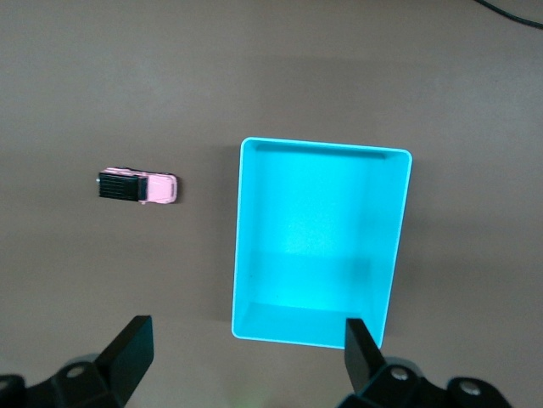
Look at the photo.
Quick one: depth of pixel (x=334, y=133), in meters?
Its depth is about 0.516 meters.

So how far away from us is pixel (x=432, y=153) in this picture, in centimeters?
I'd estimate 51.2 centimeters.

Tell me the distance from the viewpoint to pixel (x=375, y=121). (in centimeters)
It's 50.8 centimeters away.

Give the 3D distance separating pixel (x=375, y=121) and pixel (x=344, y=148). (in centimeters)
Approximately 6.1 centimeters.

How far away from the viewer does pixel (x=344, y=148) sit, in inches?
Pixel (x=344, y=148) sits about 20.4 inches away.

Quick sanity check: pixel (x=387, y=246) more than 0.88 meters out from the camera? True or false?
False.

